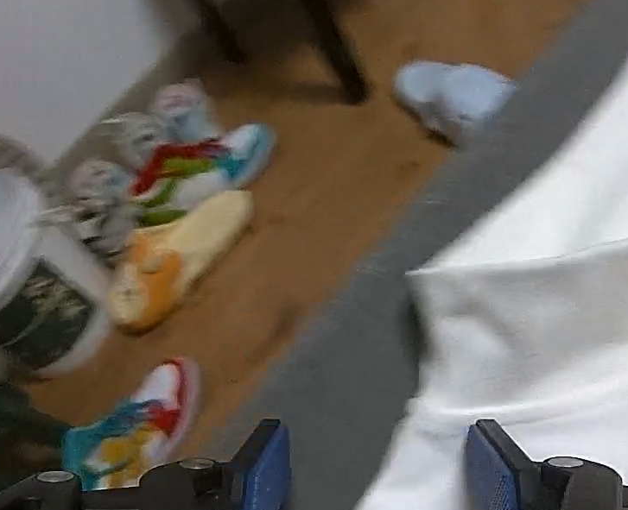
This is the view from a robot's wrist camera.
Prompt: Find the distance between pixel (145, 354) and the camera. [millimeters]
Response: 981 mm

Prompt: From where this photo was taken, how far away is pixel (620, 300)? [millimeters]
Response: 150 mm

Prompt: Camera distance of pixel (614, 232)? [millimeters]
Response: 168 mm

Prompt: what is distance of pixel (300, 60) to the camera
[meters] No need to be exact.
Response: 1.26 m

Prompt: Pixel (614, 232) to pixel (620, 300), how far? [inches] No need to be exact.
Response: 1 in

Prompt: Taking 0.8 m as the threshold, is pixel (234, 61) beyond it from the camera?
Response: Yep

